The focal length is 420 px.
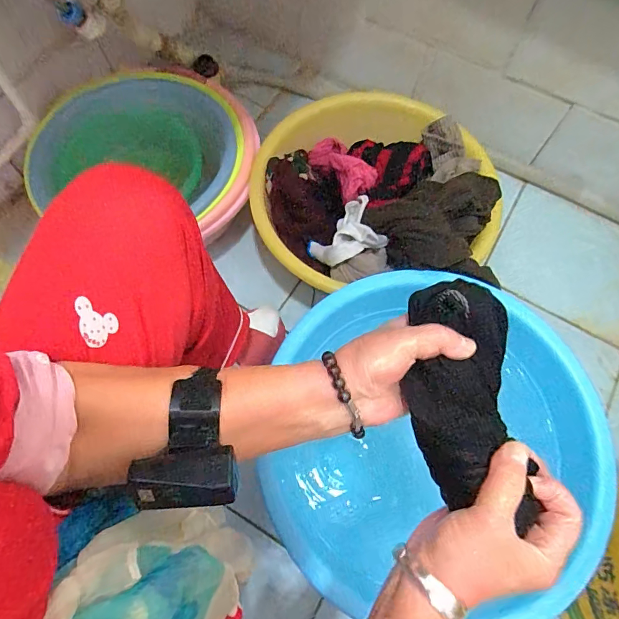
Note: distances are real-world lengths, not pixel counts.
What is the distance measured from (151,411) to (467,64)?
0.89 m

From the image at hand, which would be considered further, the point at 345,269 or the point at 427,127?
the point at 427,127

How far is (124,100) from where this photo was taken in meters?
0.76

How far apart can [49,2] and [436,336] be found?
823 millimetres

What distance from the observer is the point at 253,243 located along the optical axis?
0.81 m

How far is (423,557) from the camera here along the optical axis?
274 mm

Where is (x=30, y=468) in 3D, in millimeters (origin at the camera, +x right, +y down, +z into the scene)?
(-163, 93, 243)

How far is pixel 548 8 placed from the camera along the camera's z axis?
70.5 centimetres

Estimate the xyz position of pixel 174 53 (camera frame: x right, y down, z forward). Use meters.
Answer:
(-0.291, -0.549, 0.898)

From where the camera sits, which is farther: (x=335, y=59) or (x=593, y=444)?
(x=335, y=59)

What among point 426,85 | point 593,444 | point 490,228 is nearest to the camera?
point 593,444

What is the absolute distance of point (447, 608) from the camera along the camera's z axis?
0.840 ft

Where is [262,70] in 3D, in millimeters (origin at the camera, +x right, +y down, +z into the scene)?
(-111, -564, 985)

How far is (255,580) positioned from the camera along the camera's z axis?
1.995 ft

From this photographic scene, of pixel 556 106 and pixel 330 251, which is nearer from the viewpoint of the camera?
pixel 330 251

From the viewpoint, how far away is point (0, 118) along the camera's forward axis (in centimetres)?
74.6

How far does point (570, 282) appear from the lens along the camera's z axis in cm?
86.5

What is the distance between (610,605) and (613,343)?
0.48 m

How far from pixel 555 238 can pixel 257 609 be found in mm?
885

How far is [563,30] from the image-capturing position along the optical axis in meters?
0.72

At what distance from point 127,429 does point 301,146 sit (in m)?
0.64

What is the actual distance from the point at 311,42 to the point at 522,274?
2.295 ft

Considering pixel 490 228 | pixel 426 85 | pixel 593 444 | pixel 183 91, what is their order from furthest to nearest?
pixel 426 85 > pixel 183 91 > pixel 490 228 > pixel 593 444
